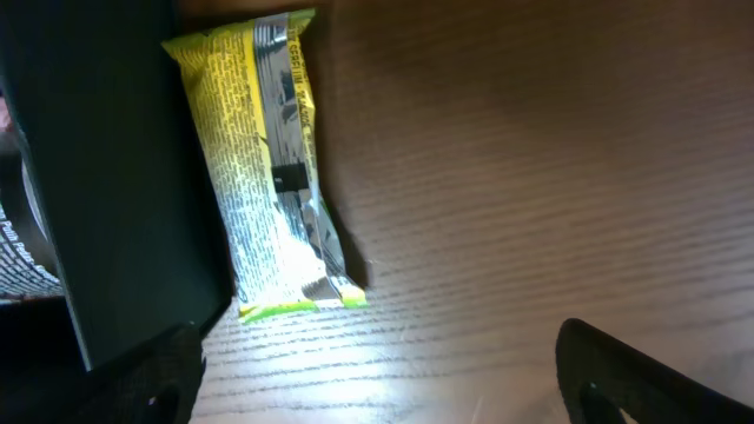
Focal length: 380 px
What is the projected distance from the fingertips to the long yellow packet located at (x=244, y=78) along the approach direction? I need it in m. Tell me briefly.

0.072 meters from the fingertips.

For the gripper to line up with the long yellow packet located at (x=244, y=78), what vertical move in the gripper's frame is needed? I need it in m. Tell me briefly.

Go 0.057 meters up.

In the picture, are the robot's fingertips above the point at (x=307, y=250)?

No.

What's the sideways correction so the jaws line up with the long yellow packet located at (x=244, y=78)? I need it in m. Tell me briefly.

Looks like 0.047 meters to the left.

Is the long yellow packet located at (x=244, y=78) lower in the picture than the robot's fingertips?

No.

